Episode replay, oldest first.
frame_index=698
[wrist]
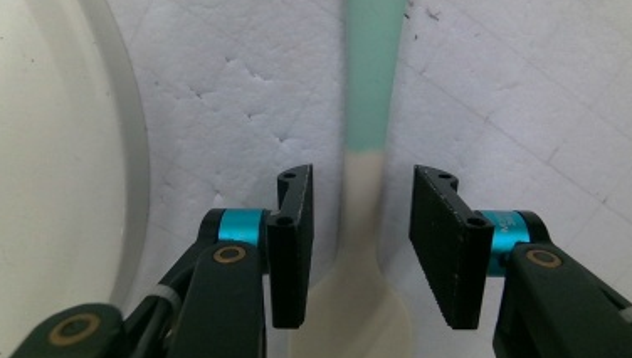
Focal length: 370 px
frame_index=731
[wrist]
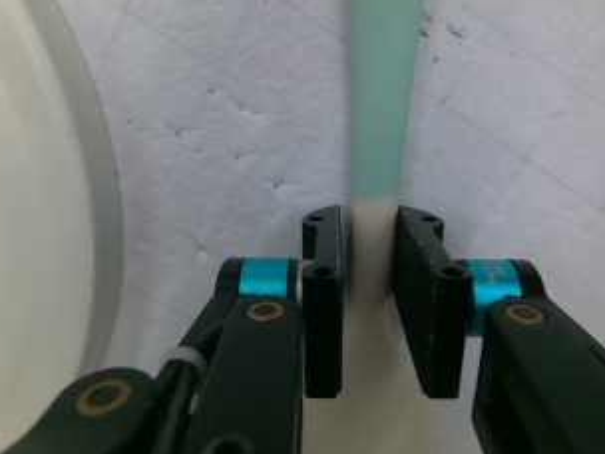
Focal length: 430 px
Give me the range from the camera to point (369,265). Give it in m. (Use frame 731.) 0.092 m
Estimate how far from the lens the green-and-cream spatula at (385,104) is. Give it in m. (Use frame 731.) 0.095 m
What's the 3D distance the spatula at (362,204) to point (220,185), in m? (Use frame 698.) 0.042 m
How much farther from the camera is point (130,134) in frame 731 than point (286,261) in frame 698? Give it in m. 0.033 m
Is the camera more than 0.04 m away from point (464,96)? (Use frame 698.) yes
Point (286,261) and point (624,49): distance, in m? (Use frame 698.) 0.109 m
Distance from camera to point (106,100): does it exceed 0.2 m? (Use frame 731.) no
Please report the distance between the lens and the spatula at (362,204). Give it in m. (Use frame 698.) 0.106 m
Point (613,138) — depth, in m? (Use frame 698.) 0.105 m
